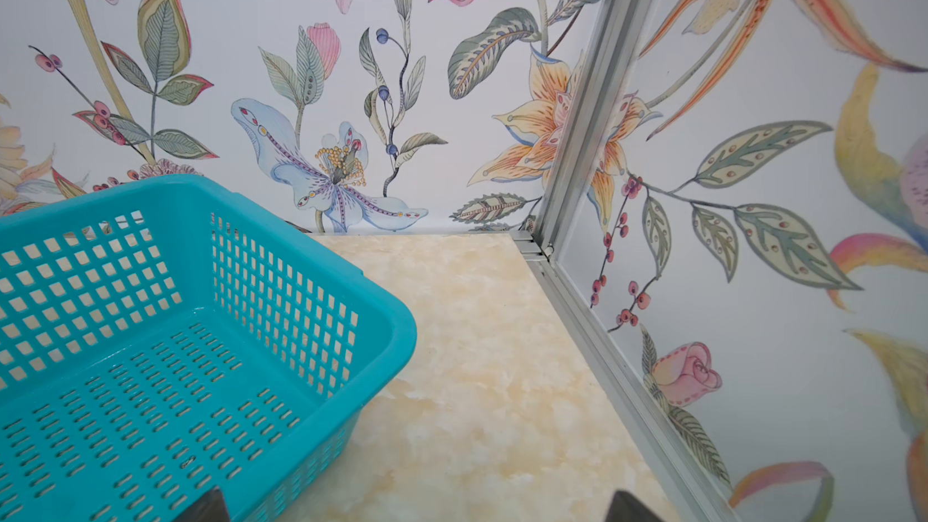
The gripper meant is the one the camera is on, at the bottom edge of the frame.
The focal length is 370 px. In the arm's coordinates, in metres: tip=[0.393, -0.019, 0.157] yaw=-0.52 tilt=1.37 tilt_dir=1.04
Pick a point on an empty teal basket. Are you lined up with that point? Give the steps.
Empty teal basket: pixel (405, 332)
Where the gripper would land, going straight down: below the image
Gap right in the image ≈ -0.009 m
Gap up in the image ≈ 0.100 m
Image right, in the arm's axes = (cos(yaw), sin(yaw)) = (cos(-0.52), sin(-0.52)) = (0.868, -0.497)
Image up, in the arm's axes = (-sin(yaw), cos(yaw)) = (0.497, 0.868)
Move = gap right × image right + gap up × image up = -0.009 × (0.868, -0.497) + 0.100 × (0.497, 0.868) = (0.042, 0.091) m
New position = tip + move = (0.393, -0.019) + (0.042, 0.091) = (0.435, 0.072) m
Length of the move = √(0.042² + 0.091²) = 0.100 m
Lined up (within 0.02 m)? 0.100 ≥ 0.02, so no
